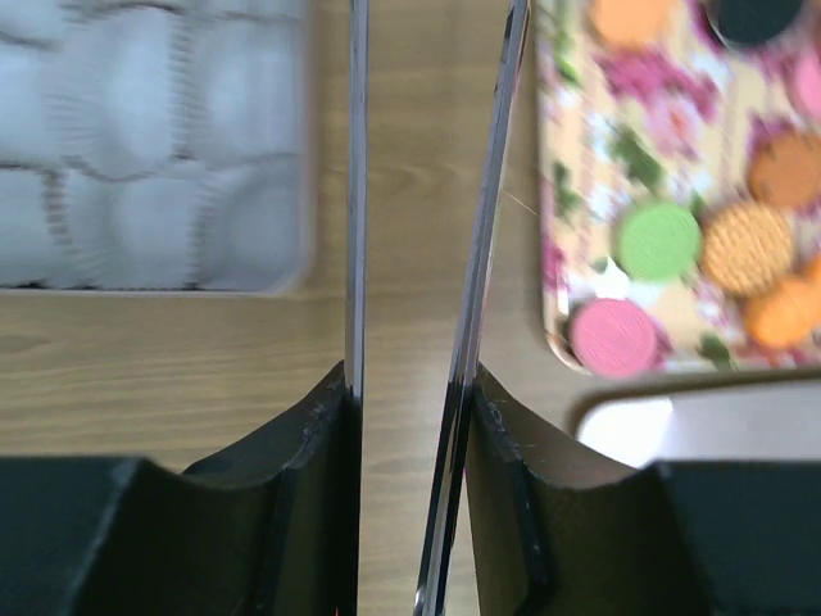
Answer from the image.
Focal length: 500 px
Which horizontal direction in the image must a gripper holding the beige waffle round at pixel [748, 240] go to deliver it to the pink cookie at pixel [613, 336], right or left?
left

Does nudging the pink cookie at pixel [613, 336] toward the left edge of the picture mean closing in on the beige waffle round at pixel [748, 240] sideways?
no

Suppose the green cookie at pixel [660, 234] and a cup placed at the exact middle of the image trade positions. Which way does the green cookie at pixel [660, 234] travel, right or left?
left

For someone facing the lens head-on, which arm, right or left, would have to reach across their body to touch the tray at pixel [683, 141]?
right

